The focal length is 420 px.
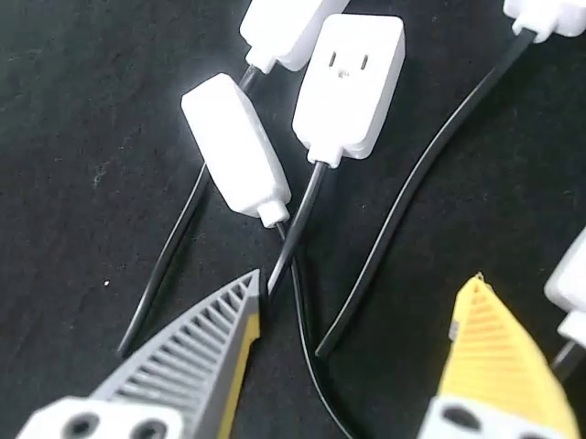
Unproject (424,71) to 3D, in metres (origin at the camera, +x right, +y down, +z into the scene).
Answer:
(0.054, -0.055, 0.160)

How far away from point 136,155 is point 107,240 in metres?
0.042

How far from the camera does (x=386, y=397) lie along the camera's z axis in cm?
13.8

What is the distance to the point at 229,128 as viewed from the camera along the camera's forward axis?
149 millimetres

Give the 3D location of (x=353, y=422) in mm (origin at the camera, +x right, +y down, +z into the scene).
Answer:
(24, 70, 140)

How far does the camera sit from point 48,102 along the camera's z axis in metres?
0.226

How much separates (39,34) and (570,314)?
287 mm

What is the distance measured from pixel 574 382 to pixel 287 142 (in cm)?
12.6

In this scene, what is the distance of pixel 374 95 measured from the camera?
0.473 ft

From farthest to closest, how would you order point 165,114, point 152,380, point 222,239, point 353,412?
point 165,114, point 222,239, point 353,412, point 152,380

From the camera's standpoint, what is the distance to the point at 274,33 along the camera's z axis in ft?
0.546

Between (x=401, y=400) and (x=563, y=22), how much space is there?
0.136m

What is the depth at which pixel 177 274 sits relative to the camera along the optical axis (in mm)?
175

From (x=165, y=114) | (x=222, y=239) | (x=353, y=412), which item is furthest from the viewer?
(x=165, y=114)

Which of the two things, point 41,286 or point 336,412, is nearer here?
point 336,412

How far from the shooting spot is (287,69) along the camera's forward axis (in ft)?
0.591

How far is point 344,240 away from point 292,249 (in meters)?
0.021

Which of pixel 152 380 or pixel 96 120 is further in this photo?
pixel 96 120

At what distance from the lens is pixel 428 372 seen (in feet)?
0.447

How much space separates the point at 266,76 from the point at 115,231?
0.098 m

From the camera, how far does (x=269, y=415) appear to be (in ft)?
0.491

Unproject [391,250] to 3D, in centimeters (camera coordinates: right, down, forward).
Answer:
(3.9, 1.3, 14.9)

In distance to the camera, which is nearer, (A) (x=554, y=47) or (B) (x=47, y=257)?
(A) (x=554, y=47)
